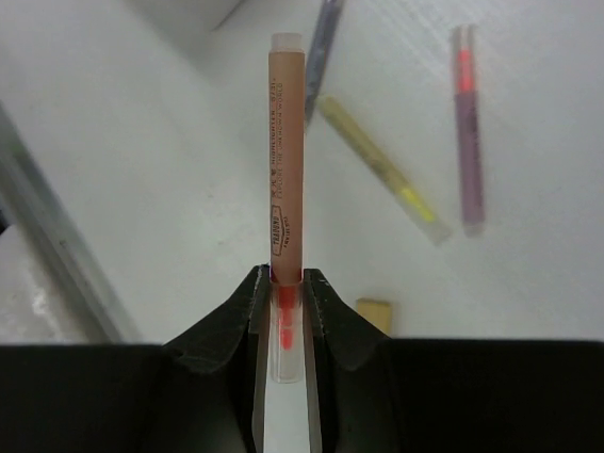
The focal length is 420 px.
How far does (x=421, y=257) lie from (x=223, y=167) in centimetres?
15.0

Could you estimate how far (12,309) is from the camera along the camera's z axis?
37.9 centimetres

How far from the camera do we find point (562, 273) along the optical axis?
24.1 cm

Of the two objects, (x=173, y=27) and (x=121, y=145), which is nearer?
(x=173, y=27)

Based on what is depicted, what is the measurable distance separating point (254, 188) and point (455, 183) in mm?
133

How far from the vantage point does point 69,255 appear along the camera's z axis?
35.4 centimetres

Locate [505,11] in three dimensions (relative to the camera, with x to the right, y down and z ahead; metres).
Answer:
(0.117, -0.124, 0.241)

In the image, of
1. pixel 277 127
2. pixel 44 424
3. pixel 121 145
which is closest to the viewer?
pixel 44 424

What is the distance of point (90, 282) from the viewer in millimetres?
349

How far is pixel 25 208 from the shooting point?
14.49 inches

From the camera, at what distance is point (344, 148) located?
0.274m

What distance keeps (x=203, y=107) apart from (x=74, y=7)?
0.155 metres

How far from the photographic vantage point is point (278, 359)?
0.152 meters

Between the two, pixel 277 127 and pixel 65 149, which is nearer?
pixel 277 127

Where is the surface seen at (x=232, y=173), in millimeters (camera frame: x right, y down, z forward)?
(-50, -38, 300)

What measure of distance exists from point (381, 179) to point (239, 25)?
149 mm

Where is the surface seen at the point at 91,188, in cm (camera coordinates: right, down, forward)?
(-17.6, -3.2, 34.1)

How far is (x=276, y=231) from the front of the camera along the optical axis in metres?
0.138

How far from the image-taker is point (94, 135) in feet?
1.105

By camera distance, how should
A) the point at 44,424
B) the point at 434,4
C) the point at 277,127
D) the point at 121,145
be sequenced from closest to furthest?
the point at 44,424 → the point at 277,127 → the point at 434,4 → the point at 121,145

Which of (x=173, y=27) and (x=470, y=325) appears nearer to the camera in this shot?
(x=470, y=325)

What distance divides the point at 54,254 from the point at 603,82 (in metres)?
0.415

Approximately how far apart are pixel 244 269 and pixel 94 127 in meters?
0.175
